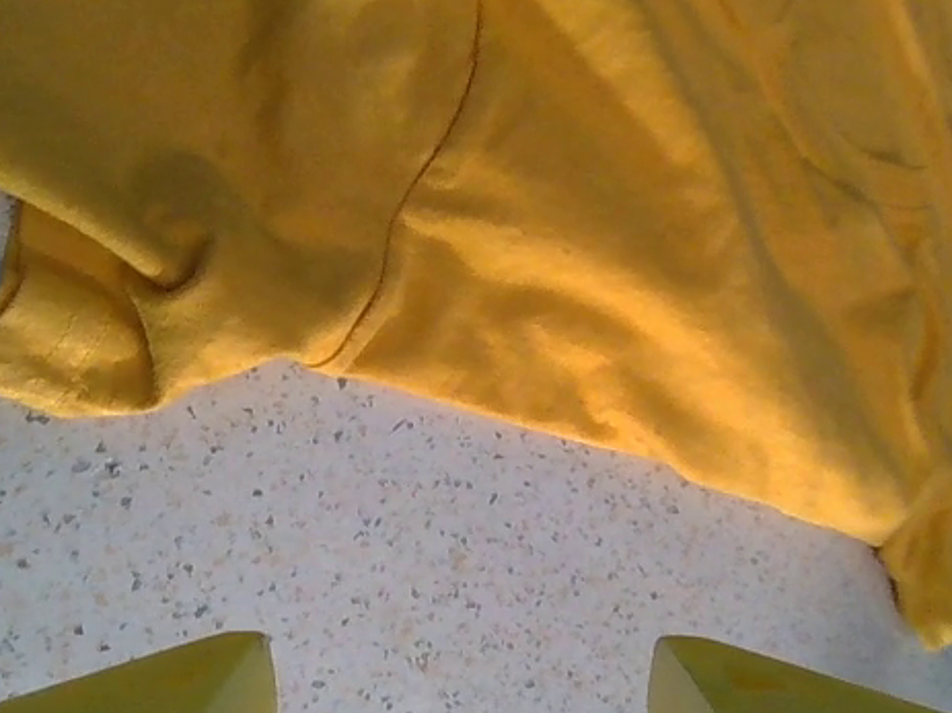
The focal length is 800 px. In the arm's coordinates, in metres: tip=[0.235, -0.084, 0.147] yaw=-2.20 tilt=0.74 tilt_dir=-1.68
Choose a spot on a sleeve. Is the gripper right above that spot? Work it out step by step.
Sleeve: pixel (70, 331)
Where the gripper would land: (124, 462)
Error right in the image ~ -0.013 m
Error up in the image ~ 0.034 m
Image right, in the arm's axes = (cos(yaw), sin(yaw)) = (cos(-2.20), sin(-2.20)) = (-0.589, -0.808)
Image up, in the arm's axes = (-sin(yaw), cos(yaw)) = (0.808, -0.589)
Move = error right * image right + error up * image up = -0.013 * (-0.589, -0.808) + 0.034 * (0.808, -0.589) = (0.035, -0.010) m
Target = tip + move = (0.235, -0.084) + (0.035, -0.010) = (0.270, -0.094) m
Length of the move = sqrt(0.035**2 + (-0.010)**2) = 0.036 m
Lined up (within 0.02 m)? 0.036 >= 0.02, so no
